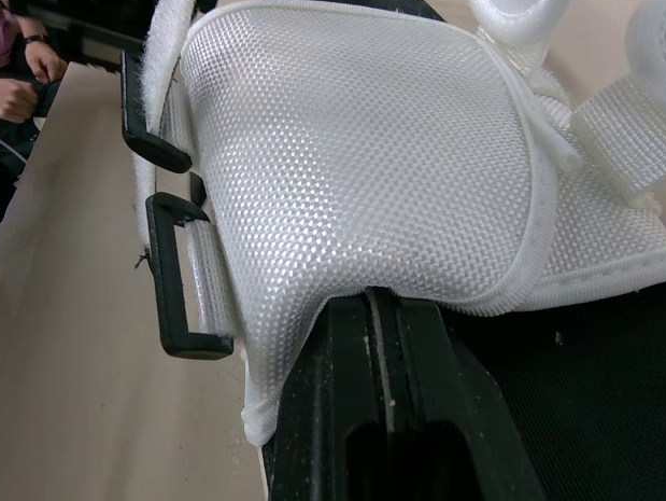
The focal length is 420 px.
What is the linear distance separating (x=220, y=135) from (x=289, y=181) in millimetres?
25

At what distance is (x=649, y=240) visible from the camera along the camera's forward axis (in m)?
0.096

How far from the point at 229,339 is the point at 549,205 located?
71 mm

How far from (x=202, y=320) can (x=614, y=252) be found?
9.1 cm

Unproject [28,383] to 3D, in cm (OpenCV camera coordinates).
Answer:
(-9.5, 4.1, 13.0)

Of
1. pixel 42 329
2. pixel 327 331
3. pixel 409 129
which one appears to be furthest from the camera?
pixel 42 329

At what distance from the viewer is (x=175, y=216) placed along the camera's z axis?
0.089 meters

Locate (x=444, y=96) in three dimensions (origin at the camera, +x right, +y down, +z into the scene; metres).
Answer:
(0.028, -0.038, 0.103)

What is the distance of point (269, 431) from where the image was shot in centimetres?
8.0

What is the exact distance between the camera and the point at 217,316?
0.081 m

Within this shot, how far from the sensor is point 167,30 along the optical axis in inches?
3.94

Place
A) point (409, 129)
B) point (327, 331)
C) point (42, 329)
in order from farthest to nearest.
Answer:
1. point (42, 329)
2. point (409, 129)
3. point (327, 331)

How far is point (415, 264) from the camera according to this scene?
71 millimetres

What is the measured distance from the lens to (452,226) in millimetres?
76

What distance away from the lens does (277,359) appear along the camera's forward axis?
0.257 feet

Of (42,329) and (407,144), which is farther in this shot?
(42,329)

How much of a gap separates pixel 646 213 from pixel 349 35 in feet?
0.286

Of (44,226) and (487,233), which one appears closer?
(487,233)

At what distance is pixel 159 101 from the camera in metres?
0.097

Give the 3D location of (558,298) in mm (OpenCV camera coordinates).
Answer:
(50, 11, 91)

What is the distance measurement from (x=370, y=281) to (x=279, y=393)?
29 mm

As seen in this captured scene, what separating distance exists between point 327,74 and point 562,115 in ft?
0.217

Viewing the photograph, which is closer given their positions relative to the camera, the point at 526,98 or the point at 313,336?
the point at 313,336
